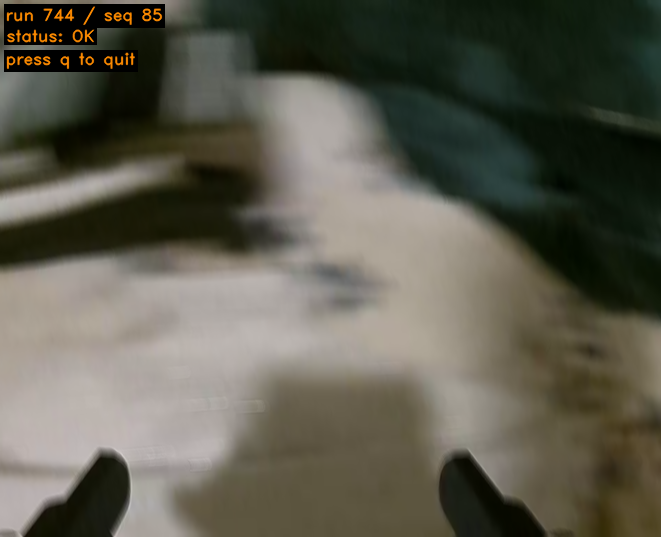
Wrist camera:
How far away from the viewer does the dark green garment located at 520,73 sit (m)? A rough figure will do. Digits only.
0.37
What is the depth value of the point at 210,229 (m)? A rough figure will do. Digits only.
0.26
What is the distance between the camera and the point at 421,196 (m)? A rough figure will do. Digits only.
0.33
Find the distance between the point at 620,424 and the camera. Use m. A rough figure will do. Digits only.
0.24
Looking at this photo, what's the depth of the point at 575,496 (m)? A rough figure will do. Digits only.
0.20
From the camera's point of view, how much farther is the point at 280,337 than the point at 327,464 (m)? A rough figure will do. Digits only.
0.04
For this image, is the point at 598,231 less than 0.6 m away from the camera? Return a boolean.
true
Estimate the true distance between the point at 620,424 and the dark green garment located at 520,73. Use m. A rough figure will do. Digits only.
0.33
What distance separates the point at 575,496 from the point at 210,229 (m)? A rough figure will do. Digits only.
0.29
